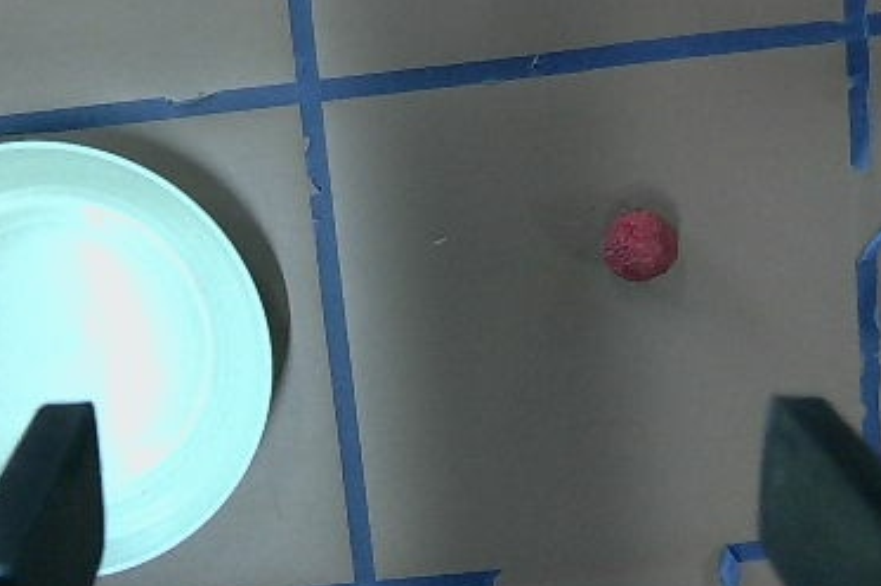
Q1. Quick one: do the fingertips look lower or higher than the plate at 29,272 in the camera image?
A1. Lower.

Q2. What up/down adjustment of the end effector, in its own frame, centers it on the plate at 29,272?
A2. 0.079 meters down.

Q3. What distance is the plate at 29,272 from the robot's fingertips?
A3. 0.368 meters.

